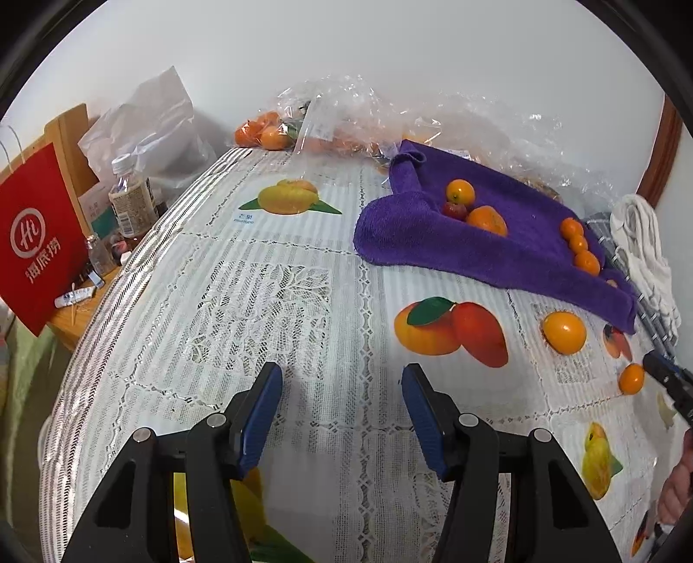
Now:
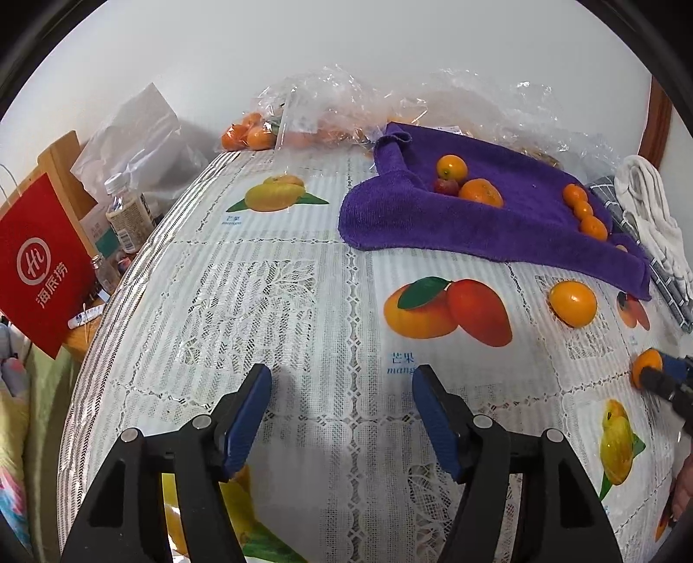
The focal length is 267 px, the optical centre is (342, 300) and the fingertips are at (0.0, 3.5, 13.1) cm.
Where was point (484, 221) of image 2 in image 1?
[491, 248]
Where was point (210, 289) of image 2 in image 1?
[221, 287]
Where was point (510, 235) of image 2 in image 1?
[513, 264]
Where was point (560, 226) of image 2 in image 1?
[557, 259]
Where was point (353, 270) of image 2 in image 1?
[365, 283]
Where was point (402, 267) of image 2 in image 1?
[411, 285]
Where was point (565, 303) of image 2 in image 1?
[557, 332]
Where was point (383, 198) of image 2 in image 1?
[400, 217]
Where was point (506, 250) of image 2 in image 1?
[507, 277]
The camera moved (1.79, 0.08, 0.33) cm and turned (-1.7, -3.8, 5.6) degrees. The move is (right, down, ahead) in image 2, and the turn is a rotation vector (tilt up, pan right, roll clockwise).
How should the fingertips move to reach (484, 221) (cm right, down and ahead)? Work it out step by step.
Match in image 1: (491, 248)
Lens distortion: large, but it has little effect on this depth
Corrected for the turn = (491, 248) rotated by (1.7, 3.8, -5.6) degrees = (510, 222)
Parallax in x = 510 − 484 = 26 px
Pixels from centre = 510 − 342 = 168 px
Depth = (focal length × move right − pixels from centre × move ahead) / parallax = (267 × 1.79 − 168 × 0.33) / 26 = (477.93 − 55.44) / 26 = 422.49 / 26 = 16.2 cm
Right of the camera ≈ 9.9 cm
Down from the camera ≈ -5.6 cm
Offset = (right, down, depth) − fingertips = (9.9, -5.6, 16.2) − (0.0, 3.5, 13.1) = (9.9, -9.1, 3.1) cm
Is that point where the fingertips would close? no
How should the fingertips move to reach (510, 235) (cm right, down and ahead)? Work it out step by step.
Match in image 1: (513, 264)
Lens distortion: large, but it has little effect on this depth
Corrected for the turn = (513, 264) rotated by (1.7, 3.8, -5.6) degrees = (535, 236)
Parallax in x = 535 − 510 = 25 px
Pixels from centre = 535 − 342 = 193 px
Depth = (focal length × move right − pixels from centre × move ahead) / parallax = (267 × 1.79 − 193 × 0.33) / 25 = (477.93 − 63.69) / 25 = 414.24 / 25 = 16.6 cm
Right of the camera ≈ 12.5 cm
Down from the camera ≈ -4.9 cm
Offset = (right, down, depth) − fingertips = (12.5, -4.9, 16.6) − (0.0, 3.5, 13.1) = (12.5, -8.4, 3.5) cm
Is that point where the fingertips would close? no
